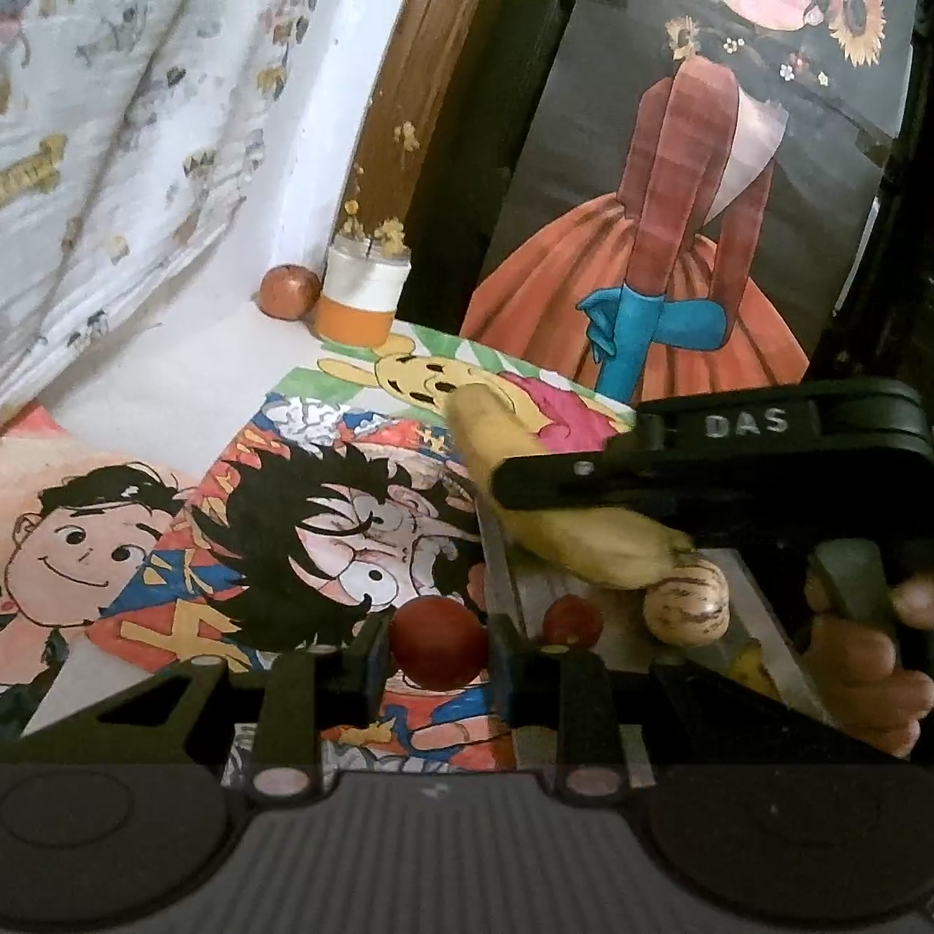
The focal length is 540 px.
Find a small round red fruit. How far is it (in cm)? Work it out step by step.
Location: (437, 633)
Endpoints: (436, 596), (440, 691)
Apparent size = √((440 - 436)² + (691 - 596)²) = 95 px
Real size ≈ 2.7 cm
Distance from the camera = focal length × real size / apparent size = 540 × 2.7 / 95 = 15.3 cm
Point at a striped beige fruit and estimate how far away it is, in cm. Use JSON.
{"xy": [686, 602], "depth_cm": 25.5}
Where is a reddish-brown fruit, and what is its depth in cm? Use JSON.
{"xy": [289, 292], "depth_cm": 50.8}
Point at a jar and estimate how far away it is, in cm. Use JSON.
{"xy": [365, 299], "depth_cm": 48.3}
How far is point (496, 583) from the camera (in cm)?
27.0
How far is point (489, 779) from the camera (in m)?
0.059
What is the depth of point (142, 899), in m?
0.035
